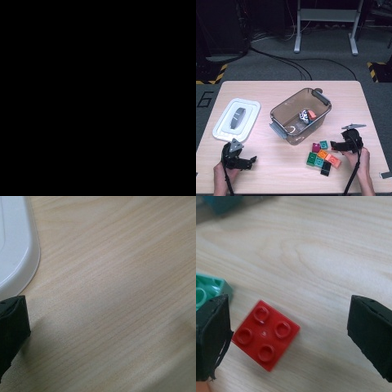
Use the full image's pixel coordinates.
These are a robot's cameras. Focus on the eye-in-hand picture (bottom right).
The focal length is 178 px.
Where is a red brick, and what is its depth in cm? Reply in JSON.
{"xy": [265, 334], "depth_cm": 11.1}
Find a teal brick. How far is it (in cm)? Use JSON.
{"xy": [196, 295], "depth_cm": 12.3}
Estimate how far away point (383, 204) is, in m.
0.15
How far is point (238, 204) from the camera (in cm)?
16.8
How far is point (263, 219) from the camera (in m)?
0.16
